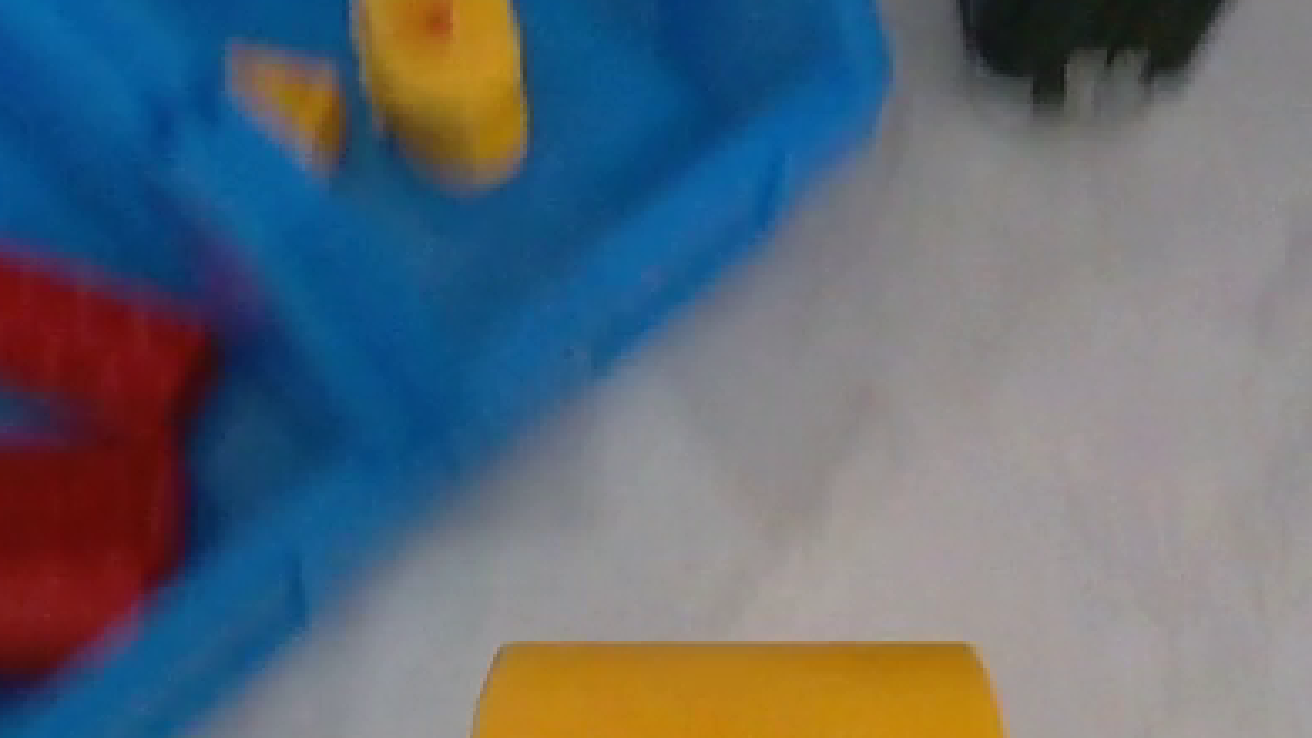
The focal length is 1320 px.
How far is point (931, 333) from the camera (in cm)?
37.6
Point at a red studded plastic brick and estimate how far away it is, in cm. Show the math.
Position in the image: (102, 350)
Edge pixels: (54, 401), (102, 282)
Size in the image = √((102 - 54)² + (401 - 282)²) = 128 px
Physical size ≈ 3.3 cm
Distance from the camera = focal length · physical size / size in the image = 1320 · 3.3 / 128 = 34.0 cm
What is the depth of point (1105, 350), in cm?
37.9
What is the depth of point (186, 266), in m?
0.316
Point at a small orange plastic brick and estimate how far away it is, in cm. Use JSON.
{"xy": [296, 88], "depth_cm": 36.5}
